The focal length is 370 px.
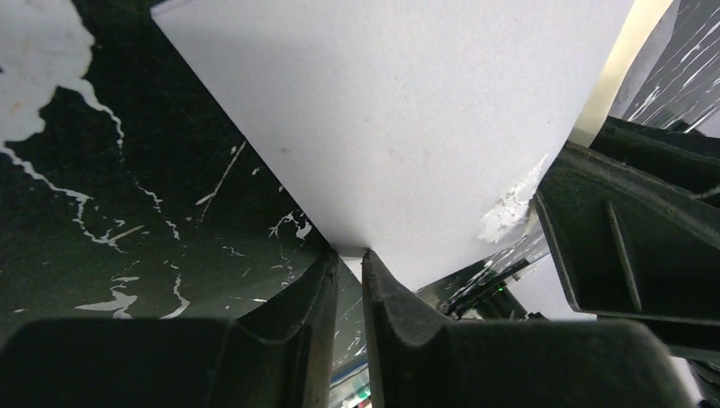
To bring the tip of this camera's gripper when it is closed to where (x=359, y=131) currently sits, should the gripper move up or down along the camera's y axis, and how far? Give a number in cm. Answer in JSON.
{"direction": "up", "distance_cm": 3.8}

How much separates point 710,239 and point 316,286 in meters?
0.12

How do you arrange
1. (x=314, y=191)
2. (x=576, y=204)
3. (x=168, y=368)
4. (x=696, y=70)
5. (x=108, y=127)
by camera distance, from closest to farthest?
(x=168, y=368), (x=108, y=127), (x=314, y=191), (x=576, y=204), (x=696, y=70)

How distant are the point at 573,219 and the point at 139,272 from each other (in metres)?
0.15

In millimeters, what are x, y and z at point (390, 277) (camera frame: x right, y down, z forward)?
(11, 20, 107)

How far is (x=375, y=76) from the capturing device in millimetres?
84

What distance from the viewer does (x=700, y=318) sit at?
0.13 m

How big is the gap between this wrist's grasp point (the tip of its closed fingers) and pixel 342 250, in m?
0.003

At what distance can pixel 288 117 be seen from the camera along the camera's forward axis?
8.1 cm

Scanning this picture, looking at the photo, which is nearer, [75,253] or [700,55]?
[75,253]

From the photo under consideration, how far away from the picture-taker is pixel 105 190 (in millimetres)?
70

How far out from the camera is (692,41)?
0.20 m

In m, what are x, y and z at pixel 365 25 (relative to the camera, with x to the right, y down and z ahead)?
(0.002, -0.036, 0.072)

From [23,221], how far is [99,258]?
0.02m

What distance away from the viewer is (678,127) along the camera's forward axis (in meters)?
0.41

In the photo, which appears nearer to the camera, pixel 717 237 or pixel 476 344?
pixel 476 344

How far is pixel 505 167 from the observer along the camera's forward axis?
158 mm

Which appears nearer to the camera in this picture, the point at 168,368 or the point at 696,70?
the point at 168,368

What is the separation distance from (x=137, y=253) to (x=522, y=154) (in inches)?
5.61

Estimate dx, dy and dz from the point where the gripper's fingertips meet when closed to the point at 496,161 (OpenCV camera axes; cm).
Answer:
(6.1, -3.7, 0.0)

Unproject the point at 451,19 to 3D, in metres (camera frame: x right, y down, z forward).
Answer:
(0.022, -0.042, 0.082)

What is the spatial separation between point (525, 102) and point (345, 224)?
7.5 cm

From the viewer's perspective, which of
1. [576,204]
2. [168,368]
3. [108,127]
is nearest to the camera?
[168,368]

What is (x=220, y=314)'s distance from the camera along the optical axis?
13.7cm

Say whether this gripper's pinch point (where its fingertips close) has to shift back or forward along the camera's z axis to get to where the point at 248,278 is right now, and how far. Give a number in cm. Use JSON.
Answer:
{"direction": "back", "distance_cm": 2.2}

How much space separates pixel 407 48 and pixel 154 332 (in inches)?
2.93

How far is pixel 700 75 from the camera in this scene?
0.28 m
